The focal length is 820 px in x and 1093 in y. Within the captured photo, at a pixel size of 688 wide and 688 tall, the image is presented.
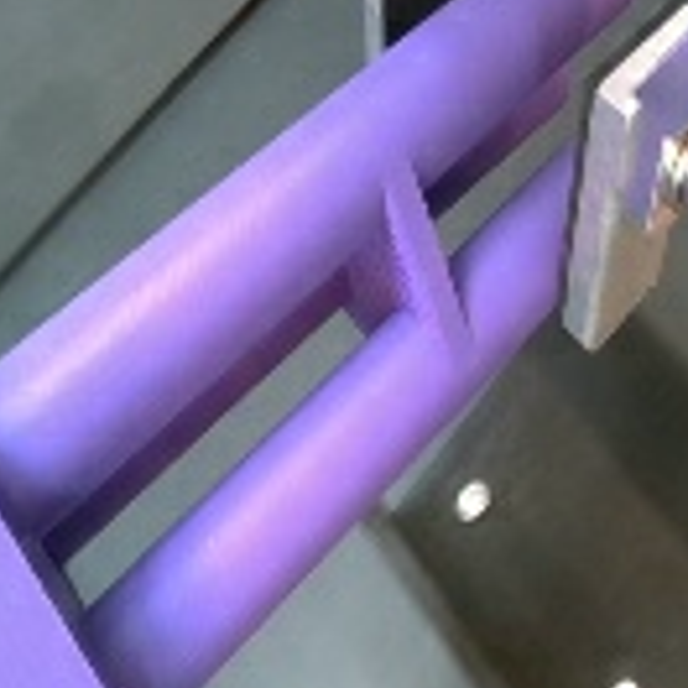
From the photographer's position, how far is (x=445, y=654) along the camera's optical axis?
298 mm

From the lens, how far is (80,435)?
106mm

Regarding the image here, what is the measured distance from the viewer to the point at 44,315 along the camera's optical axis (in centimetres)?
41.0

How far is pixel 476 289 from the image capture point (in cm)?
13.4

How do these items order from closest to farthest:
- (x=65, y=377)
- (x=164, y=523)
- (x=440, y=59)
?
(x=65, y=377) → (x=440, y=59) → (x=164, y=523)

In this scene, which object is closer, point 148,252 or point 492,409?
point 148,252

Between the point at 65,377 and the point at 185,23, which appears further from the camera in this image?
the point at 185,23

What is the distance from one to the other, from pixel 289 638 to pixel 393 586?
4.4 cm

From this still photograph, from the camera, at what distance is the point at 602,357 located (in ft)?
0.939

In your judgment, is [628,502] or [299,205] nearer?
[299,205]

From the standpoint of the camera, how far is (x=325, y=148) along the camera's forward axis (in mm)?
120

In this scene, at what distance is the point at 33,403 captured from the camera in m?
0.104

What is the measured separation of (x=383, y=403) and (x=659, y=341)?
0.578 ft

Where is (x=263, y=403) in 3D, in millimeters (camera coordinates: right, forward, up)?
(-33, 355, -19)

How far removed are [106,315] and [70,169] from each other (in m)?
0.331

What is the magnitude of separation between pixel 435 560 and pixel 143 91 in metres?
0.234

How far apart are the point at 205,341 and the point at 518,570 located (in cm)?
20.6

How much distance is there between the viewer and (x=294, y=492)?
0.390 ft

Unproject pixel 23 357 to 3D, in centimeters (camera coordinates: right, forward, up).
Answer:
(-3.9, 10.7, -0.1)

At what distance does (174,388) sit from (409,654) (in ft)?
0.700

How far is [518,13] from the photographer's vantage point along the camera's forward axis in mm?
134

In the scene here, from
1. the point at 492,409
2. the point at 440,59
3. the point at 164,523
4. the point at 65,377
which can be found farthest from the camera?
the point at 164,523

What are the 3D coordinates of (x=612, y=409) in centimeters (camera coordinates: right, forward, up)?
(9.7, 28.7, -1.8)
